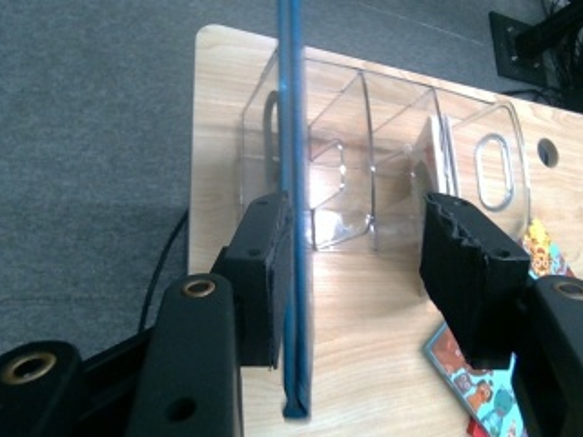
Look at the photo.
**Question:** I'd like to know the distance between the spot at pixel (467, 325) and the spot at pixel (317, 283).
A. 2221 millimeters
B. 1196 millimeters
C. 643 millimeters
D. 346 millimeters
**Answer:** D

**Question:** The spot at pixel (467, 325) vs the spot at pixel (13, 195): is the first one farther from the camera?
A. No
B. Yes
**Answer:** A

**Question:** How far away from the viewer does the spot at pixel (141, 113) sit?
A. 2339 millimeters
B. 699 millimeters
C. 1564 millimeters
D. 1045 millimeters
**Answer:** D

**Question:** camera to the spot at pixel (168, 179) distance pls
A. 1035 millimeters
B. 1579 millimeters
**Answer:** A

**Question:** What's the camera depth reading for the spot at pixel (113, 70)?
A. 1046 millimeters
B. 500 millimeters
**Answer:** A

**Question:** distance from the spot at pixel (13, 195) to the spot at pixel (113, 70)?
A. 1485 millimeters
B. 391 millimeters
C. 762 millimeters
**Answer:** B

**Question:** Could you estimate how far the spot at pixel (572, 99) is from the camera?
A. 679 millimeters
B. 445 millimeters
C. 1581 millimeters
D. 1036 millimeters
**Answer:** C

